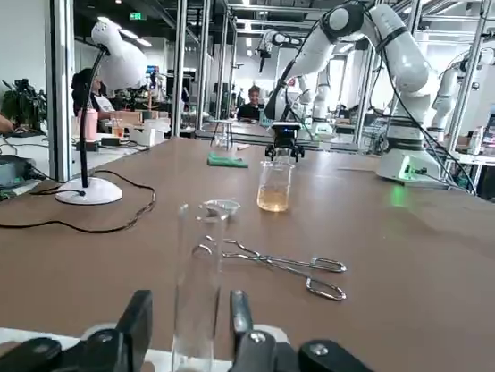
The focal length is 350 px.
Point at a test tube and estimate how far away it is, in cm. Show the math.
Position in the image: (202, 224)
Endpoints: (174, 302), (218, 304)
Size in pixels = √((218 − 174)² + (304 − 302)²) = 44 px
Actual size ≈ 1.8 cm
Depth = focal length × actual size / size in pixels = 350 × 1.8 / 44 = 14.3 cm
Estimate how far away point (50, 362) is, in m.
0.100
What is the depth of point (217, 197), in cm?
83.4
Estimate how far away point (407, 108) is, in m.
1.151
